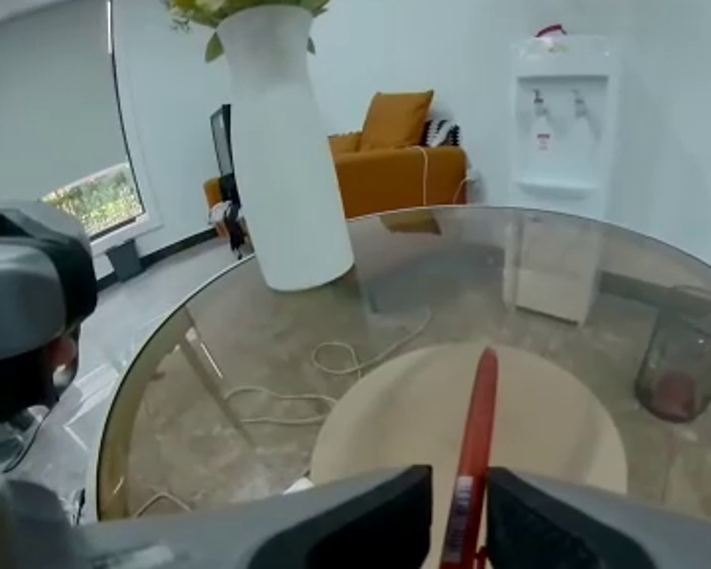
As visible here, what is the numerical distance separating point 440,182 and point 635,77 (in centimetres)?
79.7

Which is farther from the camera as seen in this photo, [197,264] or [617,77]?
[197,264]

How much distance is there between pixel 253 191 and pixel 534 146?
0.789m

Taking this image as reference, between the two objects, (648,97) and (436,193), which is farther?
(436,193)

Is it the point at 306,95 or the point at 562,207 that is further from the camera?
the point at 562,207

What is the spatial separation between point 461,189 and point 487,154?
19.1 cm

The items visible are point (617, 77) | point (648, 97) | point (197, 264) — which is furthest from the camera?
point (197, 264)

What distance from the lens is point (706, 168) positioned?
467 mm

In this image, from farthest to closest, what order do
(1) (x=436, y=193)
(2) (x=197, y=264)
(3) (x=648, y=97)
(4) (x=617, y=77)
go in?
(2) (x=197, y=264), (1) (x=436, y=193), (3) (x=648, y=97), (4) (x=617, y=77)

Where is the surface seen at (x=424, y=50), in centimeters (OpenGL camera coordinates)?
(22.9, 106.0, -115.9)

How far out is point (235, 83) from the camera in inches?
9.35

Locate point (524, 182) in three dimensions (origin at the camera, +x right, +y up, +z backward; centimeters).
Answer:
(46.8, 31.5, -74.7)

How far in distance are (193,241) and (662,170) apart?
3395mm

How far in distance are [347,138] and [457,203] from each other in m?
0.719

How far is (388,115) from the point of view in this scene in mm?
1298

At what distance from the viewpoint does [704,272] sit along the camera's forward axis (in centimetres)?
18.1

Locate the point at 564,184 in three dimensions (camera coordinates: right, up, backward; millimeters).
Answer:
(545, 298, -660)

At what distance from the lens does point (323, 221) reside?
0.908 ft

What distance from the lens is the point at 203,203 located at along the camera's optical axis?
2.854m

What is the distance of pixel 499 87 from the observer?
0.964 meters

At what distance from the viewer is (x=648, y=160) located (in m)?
0.616

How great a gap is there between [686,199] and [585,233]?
2.416 feet

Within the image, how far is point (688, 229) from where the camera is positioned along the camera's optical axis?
562mm
